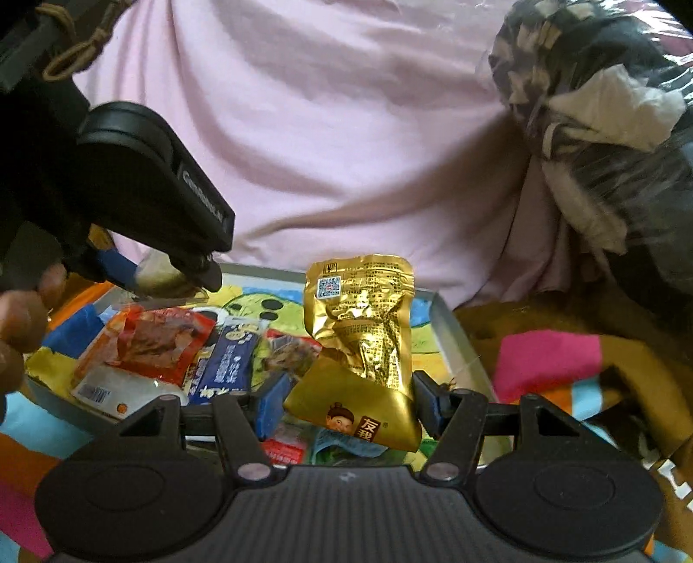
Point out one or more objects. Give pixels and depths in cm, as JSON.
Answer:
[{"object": "red packet", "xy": [152, 342], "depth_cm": 20.4}, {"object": "gold pouch", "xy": [362, 342], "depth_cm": 14.0}, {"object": "blue bar", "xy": [230, 364], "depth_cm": 20.7}]

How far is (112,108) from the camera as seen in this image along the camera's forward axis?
0.066 m

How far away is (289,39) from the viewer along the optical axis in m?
0.316

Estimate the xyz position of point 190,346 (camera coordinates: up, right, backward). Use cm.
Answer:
(-3.4, -11.7, -21.7)

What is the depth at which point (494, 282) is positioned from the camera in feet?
1.233

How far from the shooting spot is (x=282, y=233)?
36.1cm

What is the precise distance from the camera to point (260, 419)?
9.4 centimetres

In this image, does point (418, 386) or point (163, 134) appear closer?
point (163, 134)

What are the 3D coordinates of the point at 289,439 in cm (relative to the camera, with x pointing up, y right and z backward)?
(-7.5, -3.2, -16.2)

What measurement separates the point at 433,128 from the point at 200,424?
1.344ft

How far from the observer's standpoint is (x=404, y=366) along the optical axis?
134 mm

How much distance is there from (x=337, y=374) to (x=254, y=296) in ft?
0.830

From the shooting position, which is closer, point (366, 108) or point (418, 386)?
point (418, 386)

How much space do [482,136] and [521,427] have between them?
15.50 inches

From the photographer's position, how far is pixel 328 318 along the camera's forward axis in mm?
151

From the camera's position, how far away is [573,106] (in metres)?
0.182

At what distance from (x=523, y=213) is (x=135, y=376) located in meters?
0.470

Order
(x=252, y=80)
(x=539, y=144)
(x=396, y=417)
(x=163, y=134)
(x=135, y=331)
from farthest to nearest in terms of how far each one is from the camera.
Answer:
(x=252, y=80), (x=539, y=144), (x=135, y=331), (x=396, y=417), (x=163, y=134)
